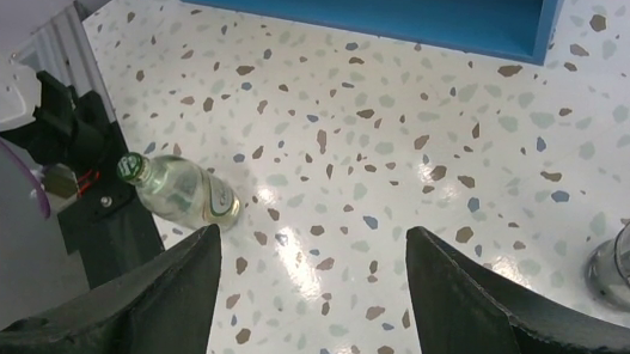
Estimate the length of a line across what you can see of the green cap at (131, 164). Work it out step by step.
Actual size ~ 2.6 cm
Edge pixels: (119, 177), (140, 156)
Size in the image = sqrt((140 - 119)**2 + (177 - 156)**2) = 30 px
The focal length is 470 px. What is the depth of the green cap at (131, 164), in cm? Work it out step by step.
Distance from the camera = focal length * actual size / size in the image = 470 * 2.6 / 30 = 40.7 cm
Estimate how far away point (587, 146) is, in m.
0.463
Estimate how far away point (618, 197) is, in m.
0.440
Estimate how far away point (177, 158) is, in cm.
46.4
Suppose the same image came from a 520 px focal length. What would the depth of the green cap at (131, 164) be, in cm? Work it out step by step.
Distance from the camera = focal length * actual size / size in the image = 520 * 2.6 / 30 = 45.1 cm
